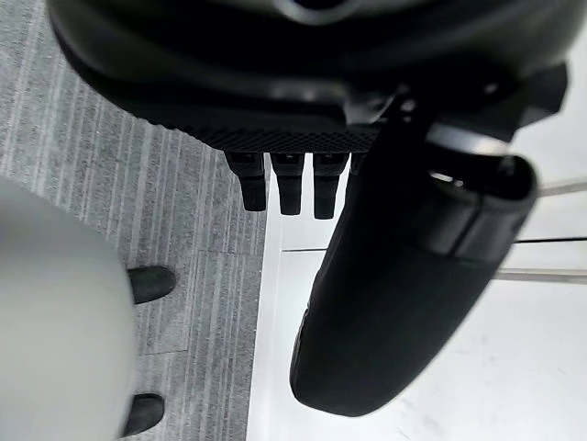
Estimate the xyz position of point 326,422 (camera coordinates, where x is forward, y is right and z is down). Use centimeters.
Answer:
(40.2, 2.8, 27.4)

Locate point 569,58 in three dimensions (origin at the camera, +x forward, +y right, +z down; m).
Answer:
(0.193, 0.188, -0.126)

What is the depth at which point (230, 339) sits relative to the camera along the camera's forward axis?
638 mm

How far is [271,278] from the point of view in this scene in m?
0.628

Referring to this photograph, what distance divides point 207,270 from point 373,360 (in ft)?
2.016

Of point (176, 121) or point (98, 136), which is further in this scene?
point (98, 136)

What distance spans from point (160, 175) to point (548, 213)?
624 millimetres

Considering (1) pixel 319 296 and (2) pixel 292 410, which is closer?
(1) pixel 319 296

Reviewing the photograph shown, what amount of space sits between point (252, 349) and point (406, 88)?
70.2cm

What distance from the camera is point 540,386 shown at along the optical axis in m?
0.194

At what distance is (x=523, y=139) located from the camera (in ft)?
0.714

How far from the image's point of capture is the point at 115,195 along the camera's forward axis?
53.4cm

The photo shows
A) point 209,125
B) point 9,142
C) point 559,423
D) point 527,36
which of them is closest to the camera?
point 527,36

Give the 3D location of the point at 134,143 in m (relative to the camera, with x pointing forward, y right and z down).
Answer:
(0.553, -0.349, -0.182)

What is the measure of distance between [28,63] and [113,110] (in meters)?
0.143

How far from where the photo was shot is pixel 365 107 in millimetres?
51

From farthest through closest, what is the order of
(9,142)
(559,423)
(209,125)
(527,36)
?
(9,142), (559,423), (209,125), (527,36)

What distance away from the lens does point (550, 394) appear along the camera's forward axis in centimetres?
18.8

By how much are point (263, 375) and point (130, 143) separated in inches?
22.01

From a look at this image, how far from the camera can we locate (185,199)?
603mm

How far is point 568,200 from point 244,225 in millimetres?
582

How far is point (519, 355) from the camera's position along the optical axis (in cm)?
20.8

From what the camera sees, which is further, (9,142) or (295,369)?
(9,142)
